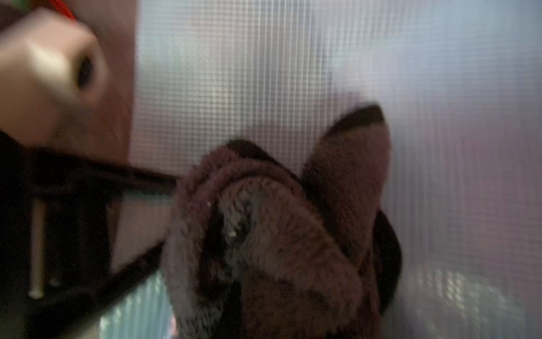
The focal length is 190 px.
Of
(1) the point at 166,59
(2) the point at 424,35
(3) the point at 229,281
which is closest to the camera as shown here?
(3) the point at 229,281

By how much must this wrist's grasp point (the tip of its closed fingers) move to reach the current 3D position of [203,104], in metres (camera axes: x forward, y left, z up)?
(0.018, 0.039, 0.086)

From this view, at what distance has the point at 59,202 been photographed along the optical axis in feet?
0.262

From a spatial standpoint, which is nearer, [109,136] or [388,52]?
[388,52]

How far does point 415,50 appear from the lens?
0.295 feet

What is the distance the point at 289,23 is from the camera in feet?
0.347

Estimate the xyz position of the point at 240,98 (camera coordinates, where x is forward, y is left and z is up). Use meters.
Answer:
(0.109, 0.016, 0.037)

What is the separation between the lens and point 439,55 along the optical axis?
8.7 centimetres

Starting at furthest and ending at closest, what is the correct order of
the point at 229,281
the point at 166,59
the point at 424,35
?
1. the point at 166,59
2. the point at 424,35
3. the point at 229,281

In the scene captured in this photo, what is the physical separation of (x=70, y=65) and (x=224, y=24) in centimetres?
8.7

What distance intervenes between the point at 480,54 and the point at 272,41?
96 millimetres

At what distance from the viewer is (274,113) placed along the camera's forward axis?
10.4 centimetres

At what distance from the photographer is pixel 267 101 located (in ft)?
0.347

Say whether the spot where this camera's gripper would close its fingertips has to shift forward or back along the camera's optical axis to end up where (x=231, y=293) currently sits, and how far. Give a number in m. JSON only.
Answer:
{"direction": "back", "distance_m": 0.032}

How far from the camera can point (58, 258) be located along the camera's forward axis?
0.249 feet

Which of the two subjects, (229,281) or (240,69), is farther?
(240,69)

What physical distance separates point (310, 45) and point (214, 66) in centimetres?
5.6

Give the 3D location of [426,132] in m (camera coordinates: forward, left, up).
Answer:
(0.086, -0.072, 0.015)

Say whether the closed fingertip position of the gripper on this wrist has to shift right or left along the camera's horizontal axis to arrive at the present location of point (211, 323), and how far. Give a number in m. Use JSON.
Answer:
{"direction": "left", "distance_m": 0.020}

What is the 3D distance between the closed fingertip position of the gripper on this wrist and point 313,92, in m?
0.090

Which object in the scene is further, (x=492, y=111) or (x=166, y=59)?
(x=166, y=59)

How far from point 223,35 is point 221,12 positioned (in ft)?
0.047

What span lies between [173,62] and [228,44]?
0.037m

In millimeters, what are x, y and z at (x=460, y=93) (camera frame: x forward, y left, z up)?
(84, -86, 31)

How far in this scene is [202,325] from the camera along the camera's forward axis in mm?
64

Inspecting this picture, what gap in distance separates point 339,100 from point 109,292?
127mm

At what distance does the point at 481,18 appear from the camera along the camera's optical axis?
0.085m
